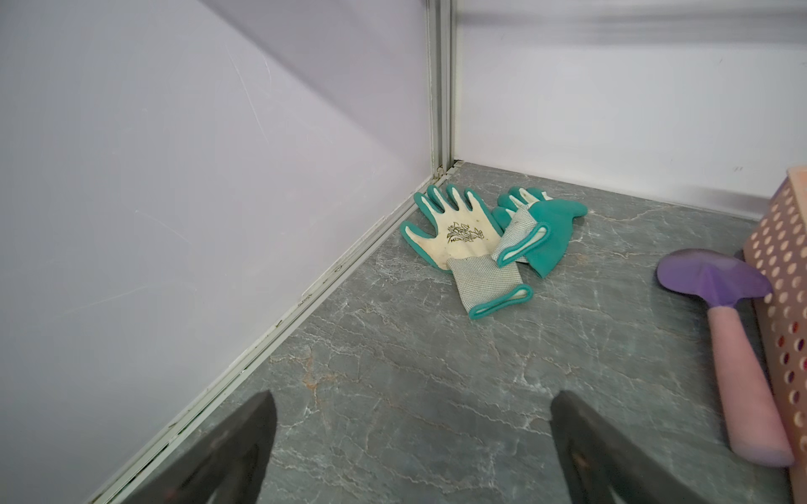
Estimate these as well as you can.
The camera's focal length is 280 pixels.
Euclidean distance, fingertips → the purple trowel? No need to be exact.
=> Roughly 32 cm.
